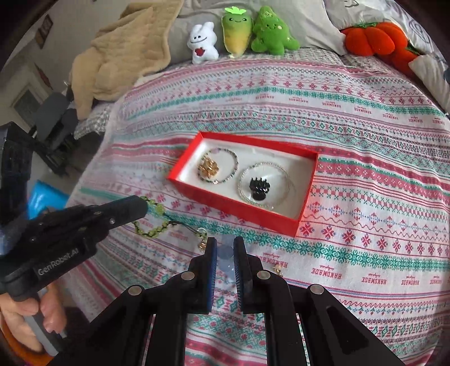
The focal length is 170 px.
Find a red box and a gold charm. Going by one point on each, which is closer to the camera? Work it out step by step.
Red box: at (286, 225), depth ~ 17.3 cm
Gold charm: at (208, 168), depth ~ 23.6 cm
Comparison: 17.3 < 23.6
Closer: red box
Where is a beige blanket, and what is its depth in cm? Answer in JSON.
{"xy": [113, 69], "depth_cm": 57.2}
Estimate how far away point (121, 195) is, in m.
0.293
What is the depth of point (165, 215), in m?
0.261
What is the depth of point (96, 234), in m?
0.089
